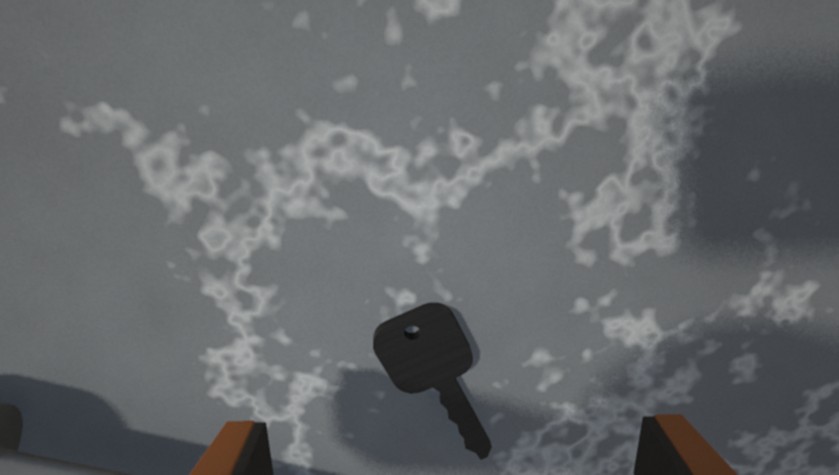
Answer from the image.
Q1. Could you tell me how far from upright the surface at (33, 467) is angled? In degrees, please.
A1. ~10 degrees

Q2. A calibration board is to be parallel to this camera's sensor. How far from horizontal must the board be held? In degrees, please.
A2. ~23 degrees

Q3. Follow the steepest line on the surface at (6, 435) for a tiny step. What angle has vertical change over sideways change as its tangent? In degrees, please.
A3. ~90 degrees

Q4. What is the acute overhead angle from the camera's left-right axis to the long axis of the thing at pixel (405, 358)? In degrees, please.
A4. ~65 degrees

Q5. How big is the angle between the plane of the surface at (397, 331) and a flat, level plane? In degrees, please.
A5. ~0 degrees

